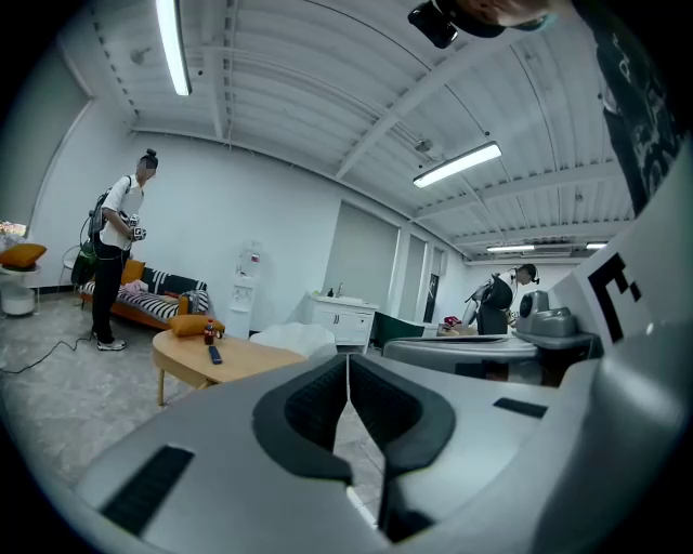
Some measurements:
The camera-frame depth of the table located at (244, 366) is 0.70 m.
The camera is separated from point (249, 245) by 1.83 m.
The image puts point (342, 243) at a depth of 2.79 m.
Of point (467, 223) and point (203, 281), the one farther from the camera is point (467, 223).
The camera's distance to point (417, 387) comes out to 0.06 m.
